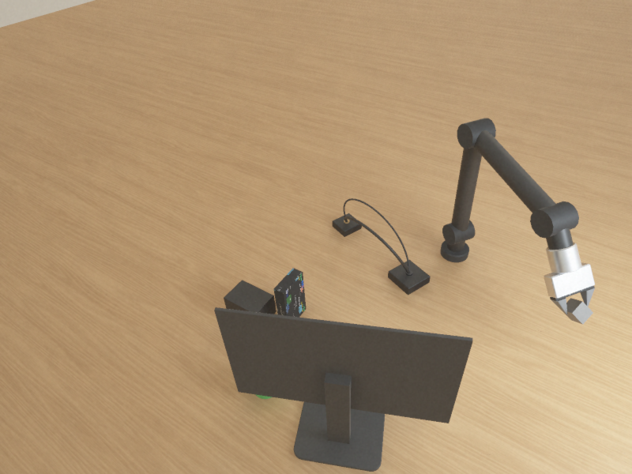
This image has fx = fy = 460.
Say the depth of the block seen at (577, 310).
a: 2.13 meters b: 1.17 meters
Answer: b
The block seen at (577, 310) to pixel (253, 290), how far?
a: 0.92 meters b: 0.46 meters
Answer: a
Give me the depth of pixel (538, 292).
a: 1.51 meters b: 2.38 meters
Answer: a
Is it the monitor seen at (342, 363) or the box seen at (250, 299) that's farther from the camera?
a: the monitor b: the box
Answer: b
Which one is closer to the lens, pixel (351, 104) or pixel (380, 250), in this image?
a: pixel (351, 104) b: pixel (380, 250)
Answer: b
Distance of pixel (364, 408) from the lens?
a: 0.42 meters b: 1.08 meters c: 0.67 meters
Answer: b
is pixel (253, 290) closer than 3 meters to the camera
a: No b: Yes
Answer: b
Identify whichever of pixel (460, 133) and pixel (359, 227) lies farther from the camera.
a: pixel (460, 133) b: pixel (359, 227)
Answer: b
